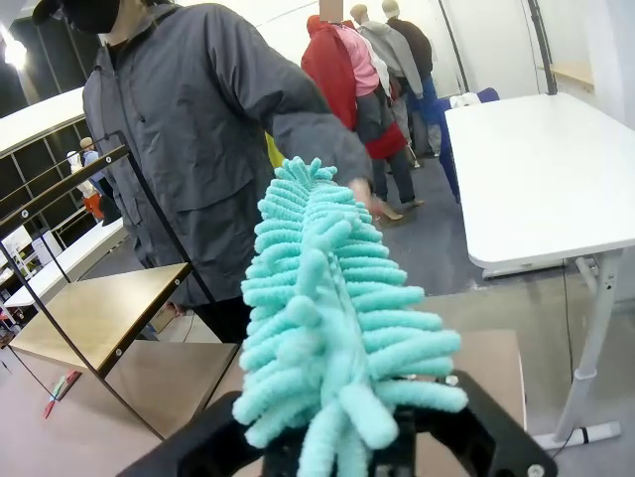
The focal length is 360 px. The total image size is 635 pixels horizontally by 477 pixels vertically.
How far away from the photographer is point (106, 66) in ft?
1.846

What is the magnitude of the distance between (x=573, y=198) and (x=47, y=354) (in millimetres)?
917

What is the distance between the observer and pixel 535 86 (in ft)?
9.275

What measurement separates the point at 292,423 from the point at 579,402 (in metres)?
0.955

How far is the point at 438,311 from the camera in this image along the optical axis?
5.197 ft

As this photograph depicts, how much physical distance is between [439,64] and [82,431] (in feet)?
13.283

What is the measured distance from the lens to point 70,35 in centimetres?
463.6

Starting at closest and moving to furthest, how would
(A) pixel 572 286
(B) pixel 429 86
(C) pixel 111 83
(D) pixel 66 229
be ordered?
(C) pixel 111 83 < (A) pixel 572 286 < (B) pixel 429 86 < (D) pixel 66 229

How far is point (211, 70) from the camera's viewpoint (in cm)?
56.2

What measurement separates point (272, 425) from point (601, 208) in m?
0.674

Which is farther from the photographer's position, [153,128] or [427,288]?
[427,288]

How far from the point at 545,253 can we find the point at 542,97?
1108 mm

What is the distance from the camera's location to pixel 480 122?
3.622ft

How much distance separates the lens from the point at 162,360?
22.78 inches

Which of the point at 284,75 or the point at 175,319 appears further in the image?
the point at 175,319

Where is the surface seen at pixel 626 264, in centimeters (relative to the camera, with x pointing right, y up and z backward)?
(125.2, -6.9, -106.3)

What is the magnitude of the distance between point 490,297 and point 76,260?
2.221 metres

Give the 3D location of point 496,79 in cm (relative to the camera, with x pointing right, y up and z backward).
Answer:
(175.1, 165.0, -294.5)

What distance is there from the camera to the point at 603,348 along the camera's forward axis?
1.032m

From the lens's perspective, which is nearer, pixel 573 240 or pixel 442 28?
pixel 573 240

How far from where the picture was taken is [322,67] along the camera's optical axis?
6.420 feet

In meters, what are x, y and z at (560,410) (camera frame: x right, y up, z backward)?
(0.814, -0.549, -0.920)

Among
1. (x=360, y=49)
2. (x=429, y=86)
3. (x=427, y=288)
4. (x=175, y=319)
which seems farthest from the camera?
(x=429, y=86)
